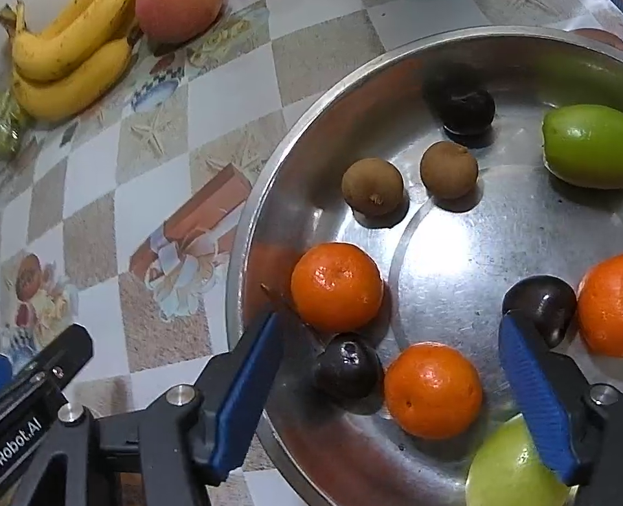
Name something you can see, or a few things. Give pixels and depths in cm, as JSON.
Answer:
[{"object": "dark plum", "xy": [348, 368], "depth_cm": 14.8}, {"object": "steel bowl", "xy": [261, 210], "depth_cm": 16.7}]

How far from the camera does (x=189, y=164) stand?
0.230 metres

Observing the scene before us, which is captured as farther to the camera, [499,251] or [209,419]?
[499,251]

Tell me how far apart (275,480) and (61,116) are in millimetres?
344

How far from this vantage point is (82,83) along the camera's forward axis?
0.917ft

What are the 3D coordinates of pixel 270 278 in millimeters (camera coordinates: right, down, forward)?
(-18, 11, 168)

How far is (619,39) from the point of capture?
0.149 m

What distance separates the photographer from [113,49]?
0.272m

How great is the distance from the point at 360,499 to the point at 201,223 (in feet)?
0.520

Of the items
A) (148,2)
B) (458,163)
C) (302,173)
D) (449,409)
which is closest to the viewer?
(449,409)

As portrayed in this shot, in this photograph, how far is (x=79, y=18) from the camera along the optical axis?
0.250 m

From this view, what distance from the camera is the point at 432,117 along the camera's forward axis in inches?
6.88

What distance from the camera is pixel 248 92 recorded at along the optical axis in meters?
0.228

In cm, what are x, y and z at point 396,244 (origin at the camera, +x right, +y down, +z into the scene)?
(3.7, -0.4, 17.2)

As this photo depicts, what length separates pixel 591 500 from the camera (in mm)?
42

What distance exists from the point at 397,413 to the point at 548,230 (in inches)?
3.91

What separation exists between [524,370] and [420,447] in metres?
0.080

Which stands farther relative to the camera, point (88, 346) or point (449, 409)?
point (88, 346)
